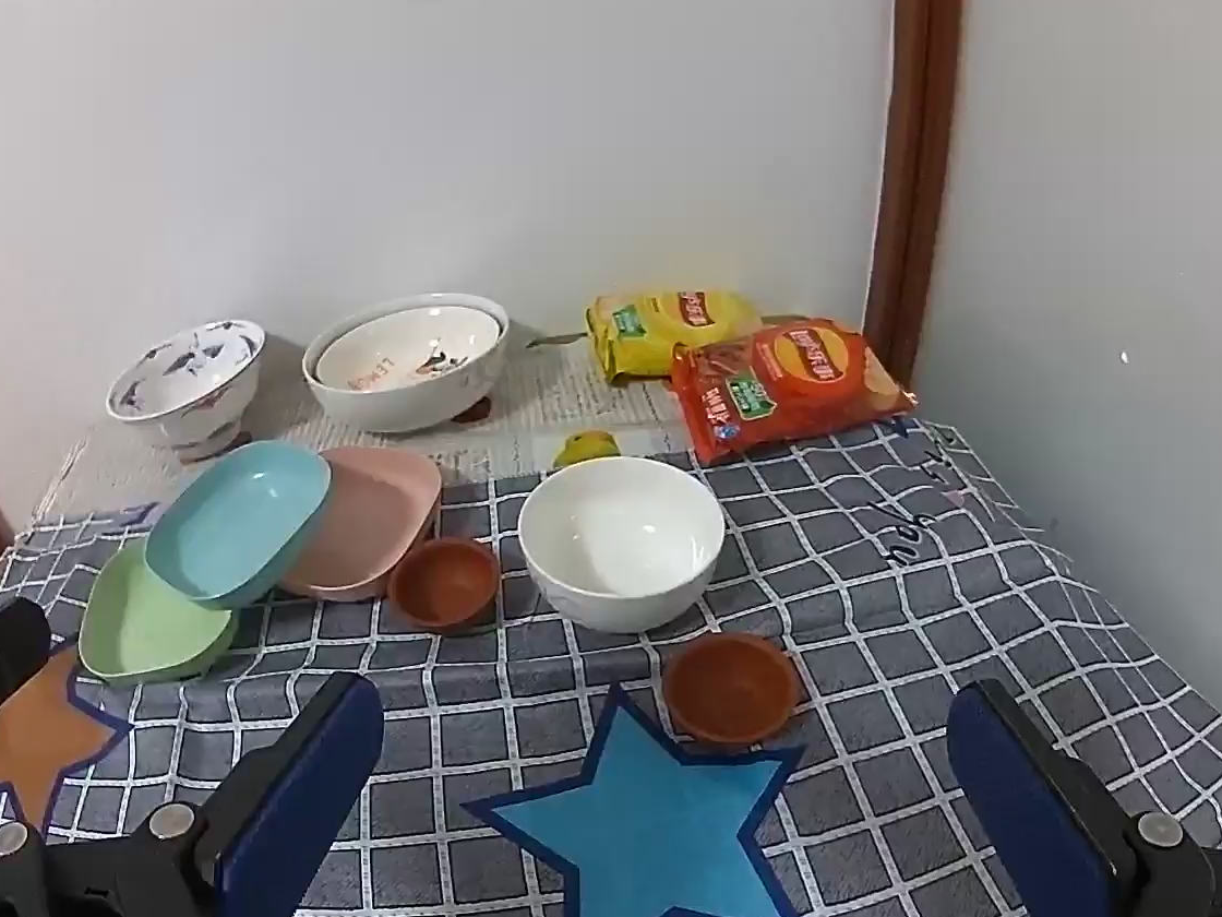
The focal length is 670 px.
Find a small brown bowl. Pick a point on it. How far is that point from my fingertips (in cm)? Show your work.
Where the fingertips would meet: pixel (670, 675), depth ≈ 12.9 cm
Small brown bowl: pixel (727, 683), depth ≈ 36.1 cm
Forward = object depth - fingertip depth = 36.1 - 12.9 = 23.2 cm
Right of the fingertips ≈ 3.3 cm
Down from the fingertips ≈ 7.1 cm
Total distance = sqrt(forward^2 + right^2 + down^2) = sqrt(23.2^2 + 3.3^2 + 7.1^2) = 24.5 cm
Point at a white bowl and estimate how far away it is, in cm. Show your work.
Pixel: (624, 536)
Opposite edges: (520, 544), (721, 544)
Span in pixels = 721 - 520 = 201 px
Physical span ≈ 11.9 cm
Depth = focal length * physical span / span in pixels = 670 * 11.9 / 201 = 39.7 cm
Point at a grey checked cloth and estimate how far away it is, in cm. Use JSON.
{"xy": [878, 551], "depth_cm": 43.8}
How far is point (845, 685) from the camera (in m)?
0.370
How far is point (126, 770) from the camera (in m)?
0.289
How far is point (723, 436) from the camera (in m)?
0.514
